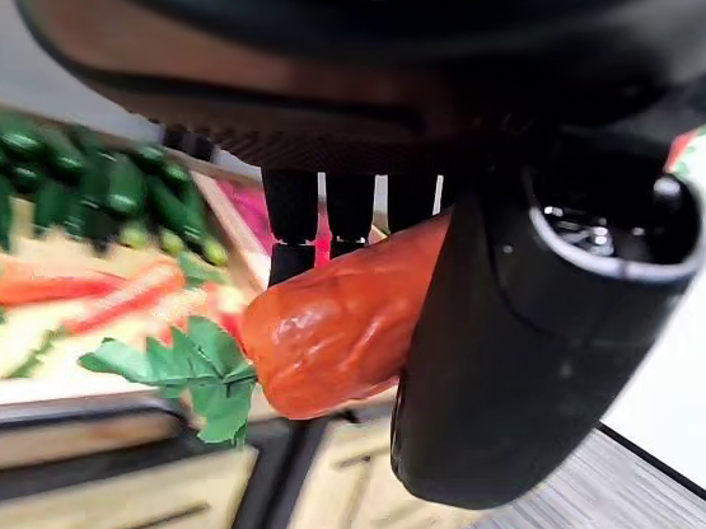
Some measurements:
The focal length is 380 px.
the point at (370,267) camera depth = 94 millimetres.
the point at (574,204) camera depth = 59 millimetres.
the point at (429,235) camera depth = 95 millimetres.
the point at (113,293) camera depth = 362 millimetres.
the point at (121,515) camera depth = 329 millimetres.
the point at (271,135) camera depth = 71 millimetres.
distance from the point at (574,204) to the point at (408,391) = 48 millimetres.
